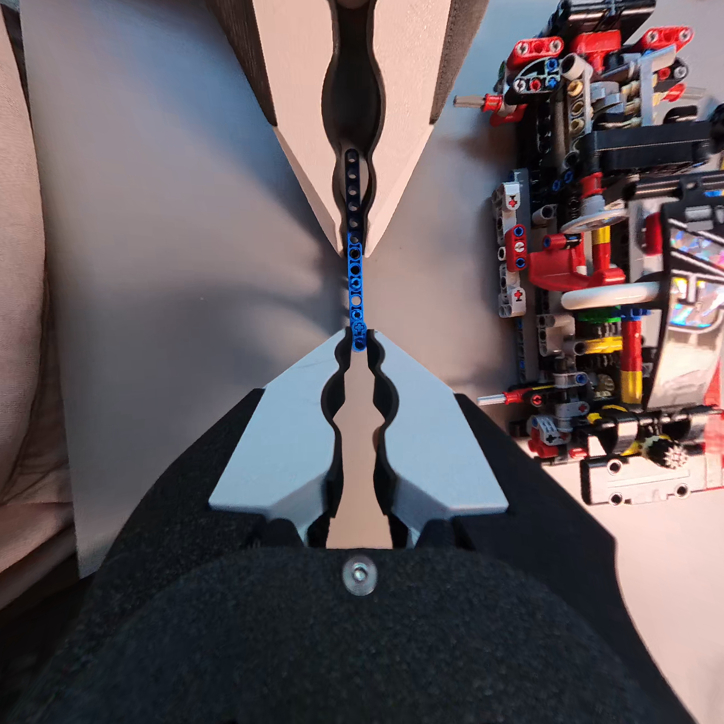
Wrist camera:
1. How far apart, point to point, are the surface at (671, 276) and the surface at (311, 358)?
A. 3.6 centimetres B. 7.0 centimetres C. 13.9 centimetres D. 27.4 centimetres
C.
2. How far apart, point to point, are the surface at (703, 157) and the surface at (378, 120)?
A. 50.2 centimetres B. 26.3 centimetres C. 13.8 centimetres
C.
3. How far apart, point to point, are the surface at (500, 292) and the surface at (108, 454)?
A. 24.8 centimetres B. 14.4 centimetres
A.
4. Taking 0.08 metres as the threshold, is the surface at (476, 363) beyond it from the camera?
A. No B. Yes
B.
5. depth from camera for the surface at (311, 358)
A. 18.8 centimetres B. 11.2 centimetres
B.
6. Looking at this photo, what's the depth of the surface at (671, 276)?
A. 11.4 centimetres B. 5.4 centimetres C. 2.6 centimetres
A.
